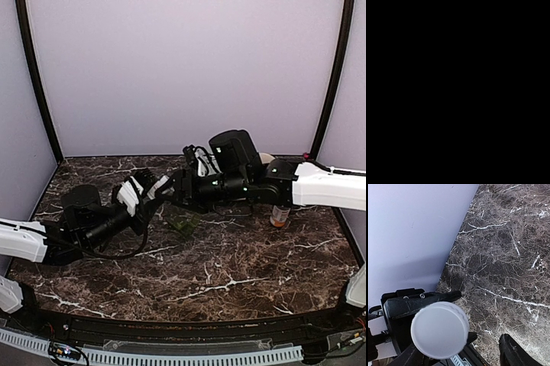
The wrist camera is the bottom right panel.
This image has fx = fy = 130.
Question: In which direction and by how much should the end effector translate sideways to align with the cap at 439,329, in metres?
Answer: Left: 0.012 metres.

